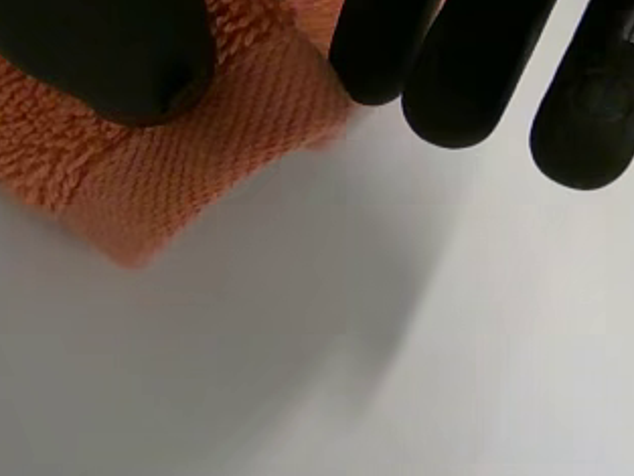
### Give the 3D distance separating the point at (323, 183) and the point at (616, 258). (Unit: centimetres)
12.0 centimetres

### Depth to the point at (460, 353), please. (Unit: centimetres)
18.9 centimetres

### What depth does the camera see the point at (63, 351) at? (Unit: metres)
0.131 metres

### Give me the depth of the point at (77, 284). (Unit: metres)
0.138 metres

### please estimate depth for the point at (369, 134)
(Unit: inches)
8.2 inches

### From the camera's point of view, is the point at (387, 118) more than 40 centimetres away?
no

